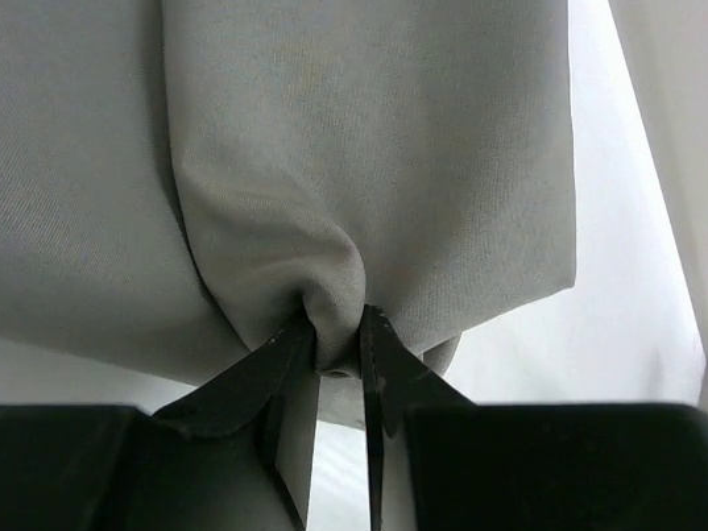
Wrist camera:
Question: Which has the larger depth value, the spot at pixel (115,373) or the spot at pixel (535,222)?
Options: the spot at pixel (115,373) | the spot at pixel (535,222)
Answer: the spot at pixel (535,222)

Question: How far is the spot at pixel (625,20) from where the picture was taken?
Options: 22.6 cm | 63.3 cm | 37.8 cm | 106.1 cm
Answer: 37.8 cm

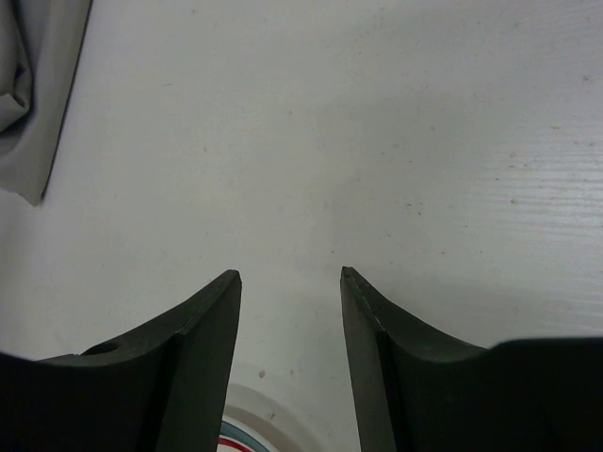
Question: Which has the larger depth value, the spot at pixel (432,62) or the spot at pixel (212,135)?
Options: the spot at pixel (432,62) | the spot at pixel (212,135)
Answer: the spot at pixel (212,135)

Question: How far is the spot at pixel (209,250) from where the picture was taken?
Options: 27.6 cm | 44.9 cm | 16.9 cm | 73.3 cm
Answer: 27.6 cm

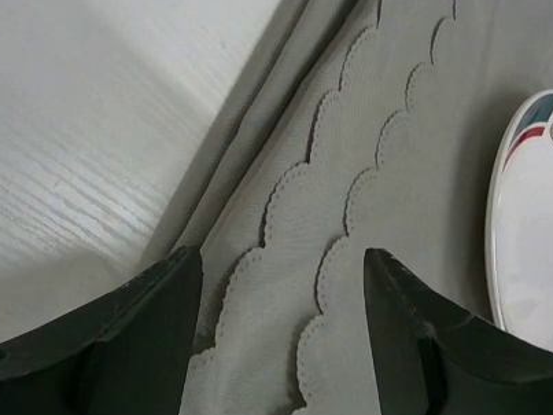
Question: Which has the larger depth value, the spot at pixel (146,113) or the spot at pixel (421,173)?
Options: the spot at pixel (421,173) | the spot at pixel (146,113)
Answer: the spot at pixel (421,173)

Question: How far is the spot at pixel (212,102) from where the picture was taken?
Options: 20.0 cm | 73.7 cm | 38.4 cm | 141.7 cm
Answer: 20.0 cm

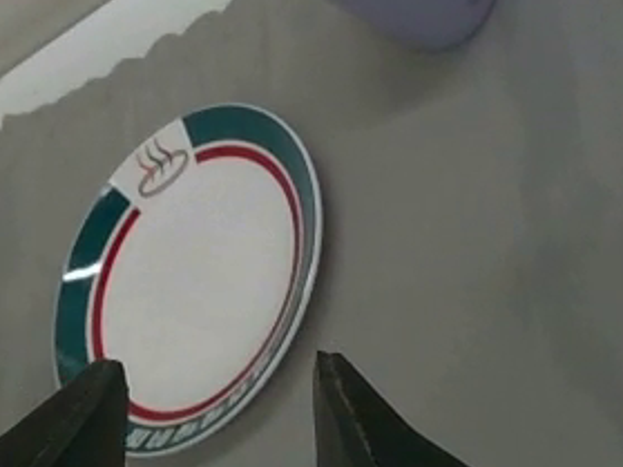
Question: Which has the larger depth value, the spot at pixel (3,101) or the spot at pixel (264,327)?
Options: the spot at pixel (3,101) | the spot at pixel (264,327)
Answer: the spot at pixel (3,101)

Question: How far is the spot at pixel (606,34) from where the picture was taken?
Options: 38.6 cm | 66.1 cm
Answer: 38.6 cm

